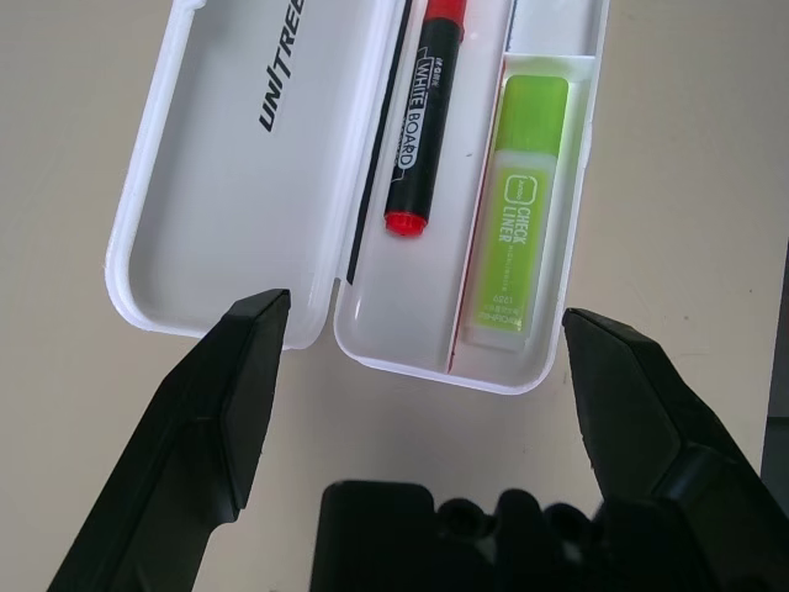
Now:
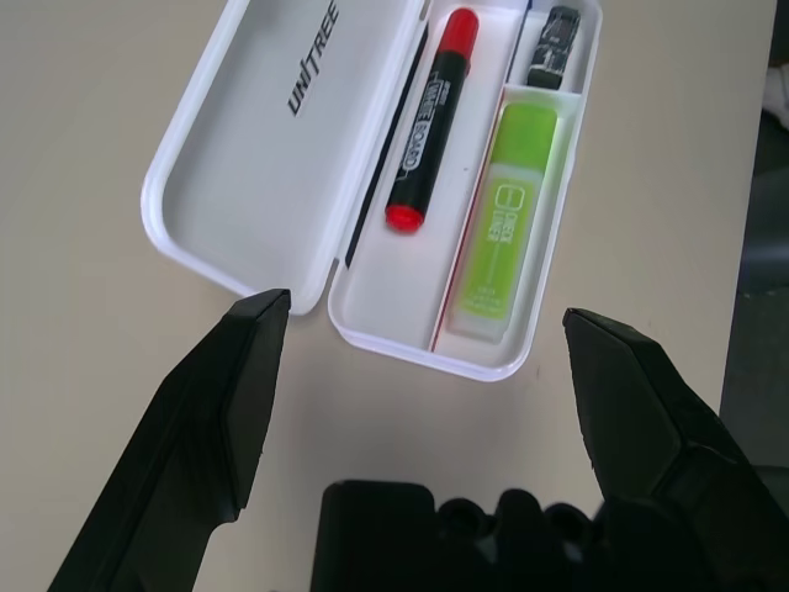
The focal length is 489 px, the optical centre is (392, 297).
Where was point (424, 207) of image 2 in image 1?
[426, 209]
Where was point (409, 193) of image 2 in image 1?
[408, 196]
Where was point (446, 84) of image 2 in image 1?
[438, 61]
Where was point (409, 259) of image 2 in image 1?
[416, 268]
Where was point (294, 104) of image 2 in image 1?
[266, 119]
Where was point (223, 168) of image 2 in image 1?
[195, 213]
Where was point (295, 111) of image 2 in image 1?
[268, 127]
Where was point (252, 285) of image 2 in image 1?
hidden
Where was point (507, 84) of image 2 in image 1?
[508, 51]
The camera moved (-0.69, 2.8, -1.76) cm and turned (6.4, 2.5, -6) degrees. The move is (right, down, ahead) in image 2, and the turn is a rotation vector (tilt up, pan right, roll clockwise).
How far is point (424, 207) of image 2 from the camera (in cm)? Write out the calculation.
In image 1: (426, 209)
Lens distortion: small
Corrected for the turn = (426, 209) rotated by (-6.4, -2.5, 6) degrees = (410, 267)
Shift in y = 267 − 207 = 60 px
Pixels from centre = 267 − 297 = -30 px
Depth = (focal length × move down − pixels from centre × move ahead) ÷ shift = (489 × 2.8 − (-30) × (-1.76)) ÷ 60 = (1369.2 − 52.8) ÷ 60 = 1316.4 ÷ 60 = 21.9 cm
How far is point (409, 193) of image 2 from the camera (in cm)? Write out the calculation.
In image 1: (408, 196)
Lens distortion: small
Corrected for the turn = (408, 196) rotated by (-6.4, -2.5, 6) degrees = (394, 253)
Shift in y = 253 − 193 = 60 px
Pixels from centre = 253 − 297 = -44 px
Depth = (focal length × move down − pixels from centre × move ahead) ÷ shift = (489 × 2.8 − (-44) × (-1.76)) ÷ 60 = (1369.2 − 77.44) ÷ 60 = 1291.76 ÷ 60 = 21.5 cm
